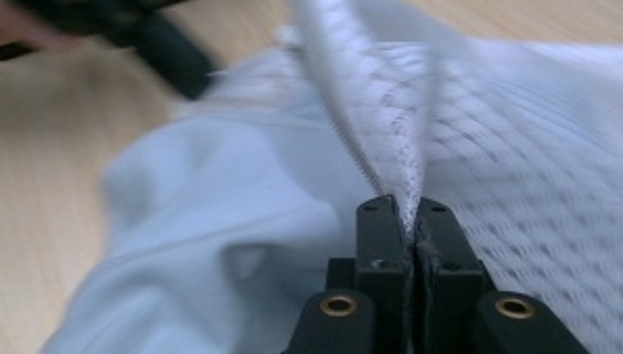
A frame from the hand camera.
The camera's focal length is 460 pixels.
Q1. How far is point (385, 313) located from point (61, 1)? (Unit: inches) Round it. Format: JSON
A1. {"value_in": 8}

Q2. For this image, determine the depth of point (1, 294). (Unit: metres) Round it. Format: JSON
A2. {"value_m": 0.22}

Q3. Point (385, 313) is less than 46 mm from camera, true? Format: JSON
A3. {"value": false}

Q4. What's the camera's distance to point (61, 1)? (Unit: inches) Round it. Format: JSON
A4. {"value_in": 8}

